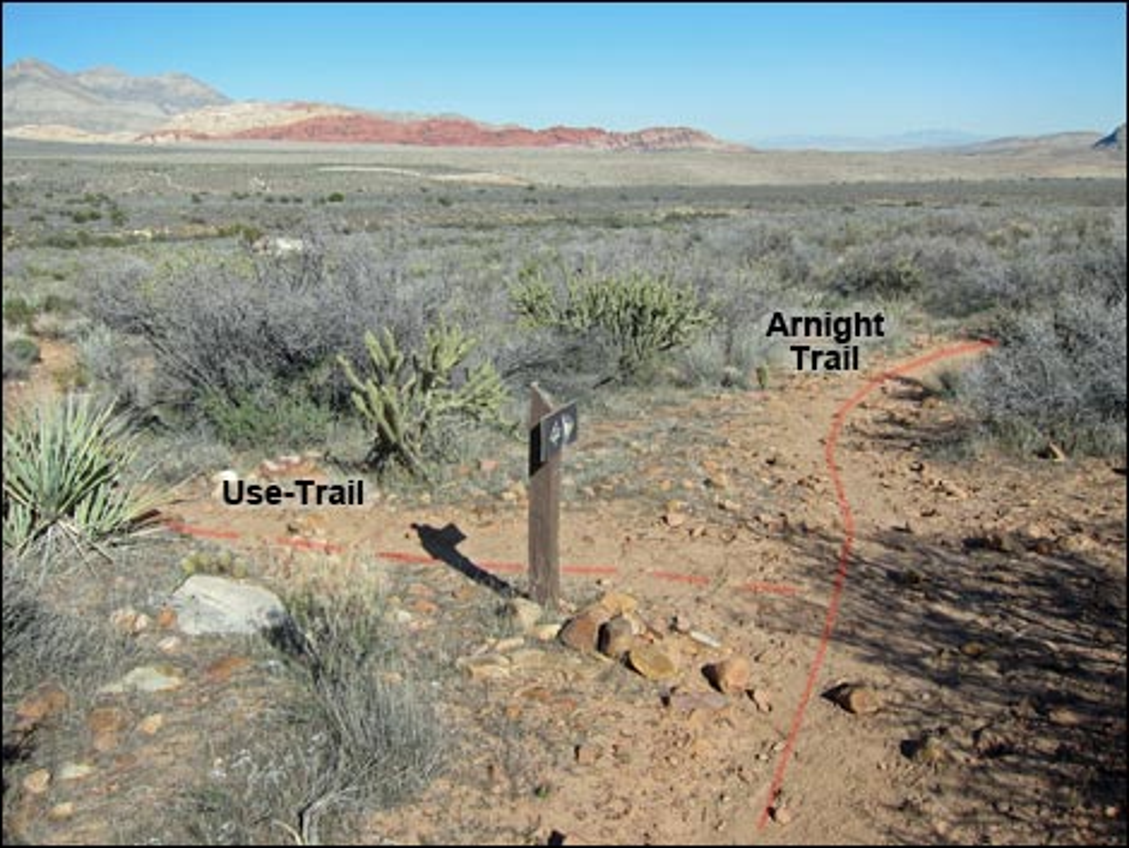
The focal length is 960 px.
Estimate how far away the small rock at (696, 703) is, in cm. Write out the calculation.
Edges: (663, 702), (728, 702)
Physical size ≈ 28.4 cm
Apparent size = 728 - 663 = 65 px
Distance from the camera = focal length · physical size / apparent size = 960 · 28.4 / 65 = 419.4 cm
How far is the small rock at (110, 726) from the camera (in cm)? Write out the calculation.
Edges: (107, 706), (107, 752)
Physical size ≈ 18.1 cm
Apparent size = 752 - 706 = 46 px
Distance from the camera = focal length · physical size / apparent size = 960 · 18.1 / 46 = 377.7 cm
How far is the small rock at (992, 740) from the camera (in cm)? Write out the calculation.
Edges: (972, 743), (1013, 743)
Physical size ≈ 16.3 cm
Apparent size = 1013 - 972 = 41 px
Distance from the camera = focal length · physical size / apparent size = 960 · 16.3 / 41 = 381.7 cm
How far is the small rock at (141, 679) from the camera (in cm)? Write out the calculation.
Edges: (103, 686), (181, 684)
Physical size ≈ 33.8 cm
Apparent size = √((181 - 103)² + (686 - 684)²) = 78 px
Distance from the camera = focal length · physical size / apparent size = 960 · 33.8 / 78 = 416.0 cm
